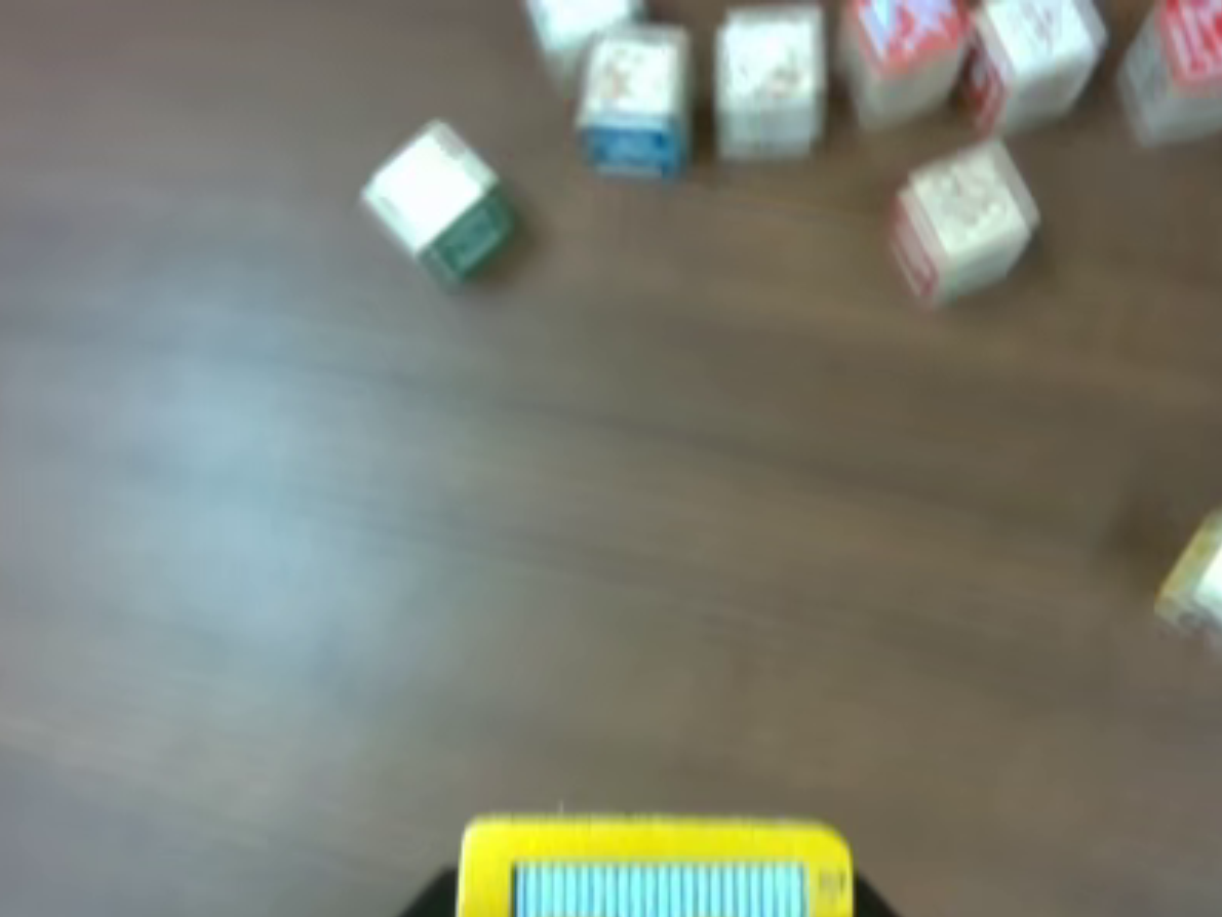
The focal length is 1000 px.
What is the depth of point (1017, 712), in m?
0.302
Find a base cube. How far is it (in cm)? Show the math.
Position in the image: (432, 198)
Edges: (393, 156), (491, 254)
Span in the image = √((491 - 393)² + (254 - 156)²) = 139 px
Physical span ≈ 4.3 cm
Depth = focal length · physical span / span in the image = 1000 · 4.3 / 139 = 30.9 cm
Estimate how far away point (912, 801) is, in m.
0.301
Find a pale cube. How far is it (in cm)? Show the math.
Position in the image: (964, 213)
Edges: (895, 256), (1027, 190)
Span in the image = √((1027 - 895)² + (256 - 190)²) = 148 px
Physical span ≈ 4.3 cm
Depth = focal length · physical span / span in the image = 1000 · 4.3 / 148 = 29.1 cm
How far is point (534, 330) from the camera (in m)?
0.340
